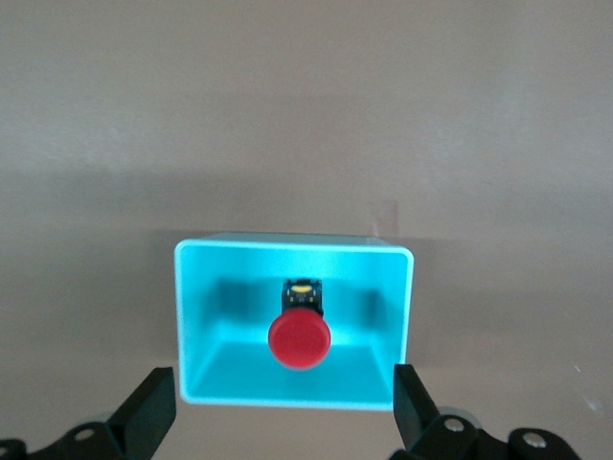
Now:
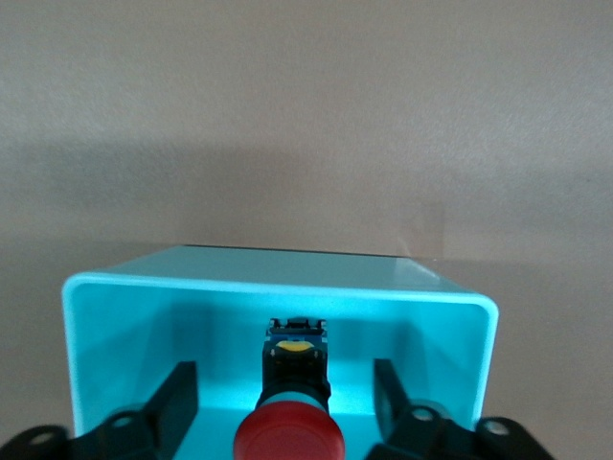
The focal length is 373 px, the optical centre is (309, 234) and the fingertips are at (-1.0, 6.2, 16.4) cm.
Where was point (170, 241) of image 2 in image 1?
[220, 229]
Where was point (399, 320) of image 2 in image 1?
[370, 288]
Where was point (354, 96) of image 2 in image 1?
[336, 134]
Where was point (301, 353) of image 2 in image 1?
[305, 292]
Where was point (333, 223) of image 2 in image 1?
[325, 216]
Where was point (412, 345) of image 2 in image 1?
[377, 302]
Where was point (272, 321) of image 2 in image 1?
[286, 280]
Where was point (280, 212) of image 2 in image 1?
[289, 209]
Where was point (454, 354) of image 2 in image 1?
[393, 298]
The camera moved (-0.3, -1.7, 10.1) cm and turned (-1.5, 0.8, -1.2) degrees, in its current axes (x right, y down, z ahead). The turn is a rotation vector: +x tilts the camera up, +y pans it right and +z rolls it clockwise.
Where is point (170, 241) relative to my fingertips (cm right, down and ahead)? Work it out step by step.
Match in image 1: (220, 229)
Lens distortion: small
With the camera's turn undone = (220, 229) rotated by (1.5, -0.8, 1.2) degrees = (215, 217)
Disparity in x = 215 - 170 = 45 px
Pixels from centre = 215 - 309 = -94 px
Depth = (focal length * move right - pixels from centre * move ahead) / disparity = (373 * (-0.3) - (-94) * 10.1) / 45 = (-111.9 - (-949.4)) / 45 = 837.5 / 45 = 18.6 cm
Right of the camera = (x - centre x) * depth / focal length = (170 - 309) * 18.6 / 373 = -6.9 cm
Down from the camera = (y - centre y) * depth / focal length = (241 - 234) * 18.6 / 373 = 0.3 cm
Offset = (right, down, depth) - fingertips = (-6.9, 0.3, 18.6) - (-1.0, 6.2, 16.4) = (-5.9, -5.9, 2.2) cm
If I closed now, would that point be between the fingertips? no
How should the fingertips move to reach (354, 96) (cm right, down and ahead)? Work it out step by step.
Match in image 1: (336, 134)
Lens distortion: small
With the camera's turn undone = (336, 134) rotated by (1.5, -0.8, 1.2) degrees = (333, 124)
Disparity in y = 124 - 96 = 28 px
Pixels from centre = 124 - 234 = -110 px
Depth = (focal length * move down - pixels from centre * move ahead) / disparity = (373 * (-1.7) - (-110) * 10.1) / 28 = (-634.1 - (-1111)) / 28 = 476.9 / 28 = 17.0 cm
Right of the camera = (x - centre x) * depth / focal length = (354 - 309) * 17.0 / 373 = 2.1 cm
Down from the camera = (y - centre y) * depth / focal length = (96 - 234) * 17.0 / 373 = -6.3 cm
Offset = (right, down, depth) - fingertips = (2.1, -6.3, 17.0) - (-1.0, 6.2, 16.4) = (3.1, -12.5, 0.6) cm
If I closed now, would that point be between the fingertips? no
